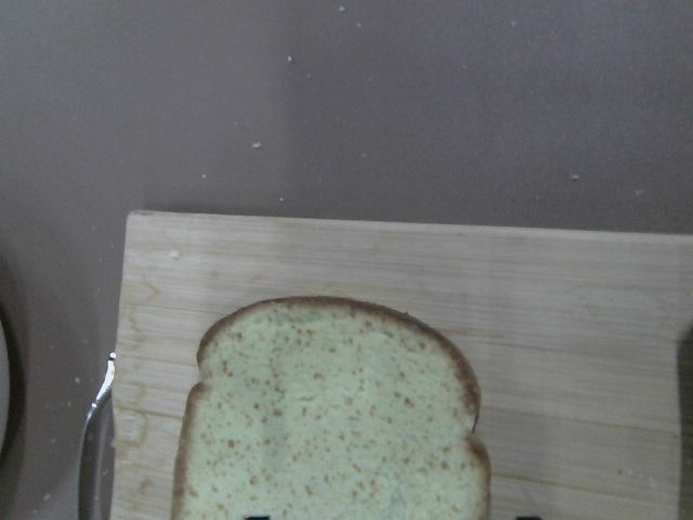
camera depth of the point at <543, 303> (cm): 17.5
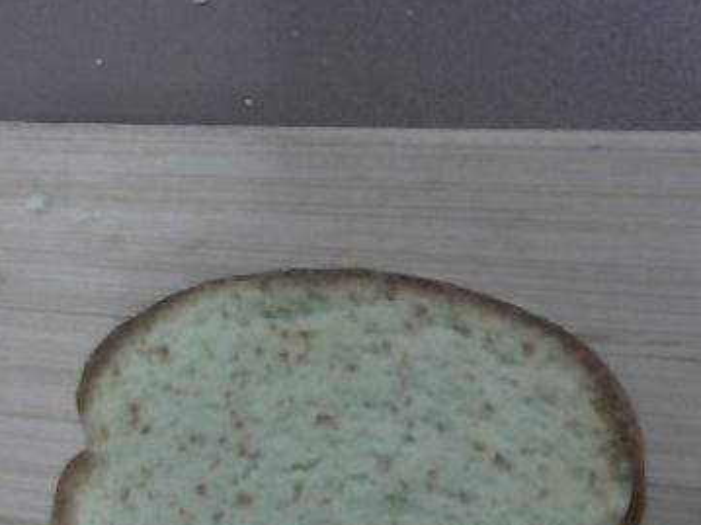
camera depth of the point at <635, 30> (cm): 18.6
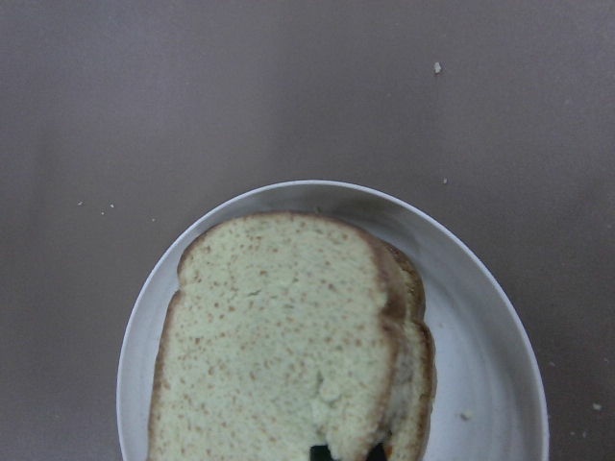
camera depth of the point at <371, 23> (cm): 24.4
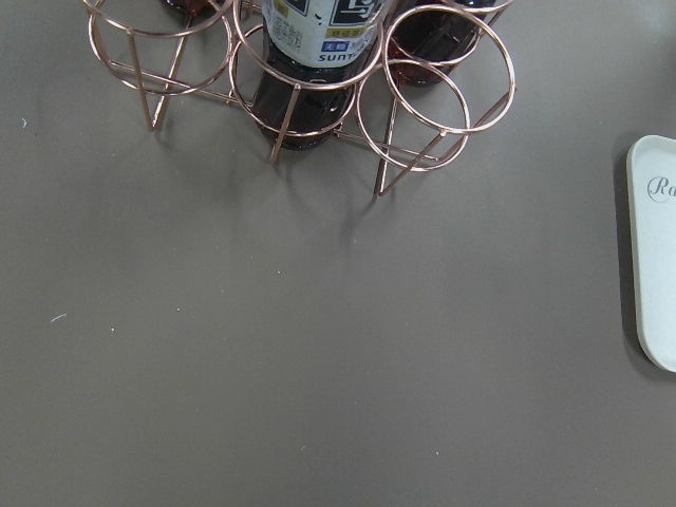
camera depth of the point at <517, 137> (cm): 44.0
